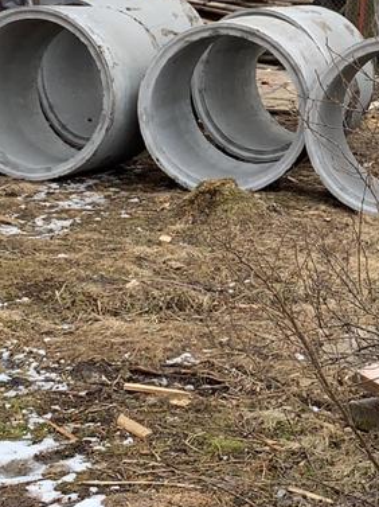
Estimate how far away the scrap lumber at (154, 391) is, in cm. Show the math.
Opposite edges: (123, 384), (192, 397)
Real size ~ 29.5 cm
Size in the image = sqrt((192 - 123)**2 + (397 - 384)**2) = 70 px
Focal length ~ 1270 px
Distance = focal length * real size / size in the image = 1270 * 29.5 / 70 = 535.2 cm
